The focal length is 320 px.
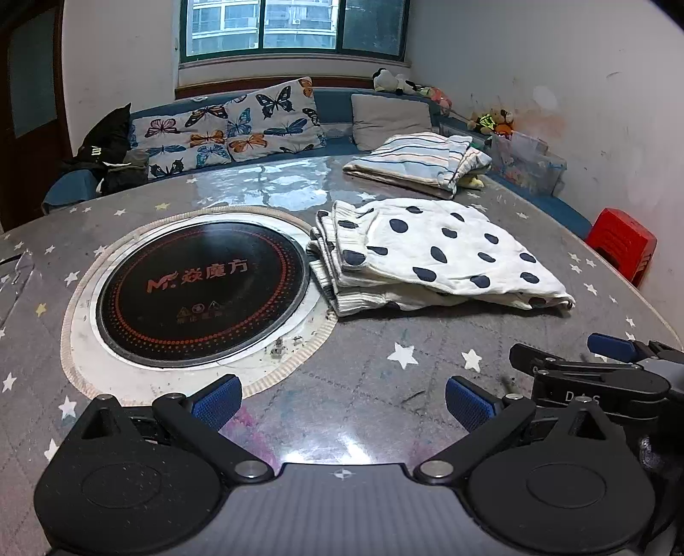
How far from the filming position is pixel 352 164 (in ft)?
1.722

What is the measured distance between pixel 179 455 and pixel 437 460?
0.193 feet

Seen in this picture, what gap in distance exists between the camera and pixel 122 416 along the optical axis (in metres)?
0.073

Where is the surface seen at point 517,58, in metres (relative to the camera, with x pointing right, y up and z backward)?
(1.121, 1.550, -1.353)

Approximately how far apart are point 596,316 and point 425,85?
107.32 inches

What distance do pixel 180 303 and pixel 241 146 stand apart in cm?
142.9

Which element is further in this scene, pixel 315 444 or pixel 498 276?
pixel 498 276

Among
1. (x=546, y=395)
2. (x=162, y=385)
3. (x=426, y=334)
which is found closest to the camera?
(x=546, y=395)

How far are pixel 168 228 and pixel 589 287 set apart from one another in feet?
1.831

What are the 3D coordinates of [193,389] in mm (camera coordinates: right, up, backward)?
(-103, -63, -194)

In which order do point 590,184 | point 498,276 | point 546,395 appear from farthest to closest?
point 590,184, point 498,276, point 546,395

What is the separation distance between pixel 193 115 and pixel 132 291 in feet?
4.735

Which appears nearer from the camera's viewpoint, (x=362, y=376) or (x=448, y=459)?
(x=448, y=459)

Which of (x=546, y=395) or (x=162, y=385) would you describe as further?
(x=162, y=385)

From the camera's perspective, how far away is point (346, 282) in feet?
0.841

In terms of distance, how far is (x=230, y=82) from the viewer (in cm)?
184.2

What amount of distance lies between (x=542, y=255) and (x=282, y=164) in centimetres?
46.8

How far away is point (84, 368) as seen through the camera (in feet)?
0.615

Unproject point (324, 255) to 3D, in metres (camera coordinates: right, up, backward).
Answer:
(-0.018, 0.039, -0.286)

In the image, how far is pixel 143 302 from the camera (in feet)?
0.834

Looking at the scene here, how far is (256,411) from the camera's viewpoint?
19.2 cm

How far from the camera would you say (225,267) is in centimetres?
30.3

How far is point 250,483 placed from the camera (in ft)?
0.182
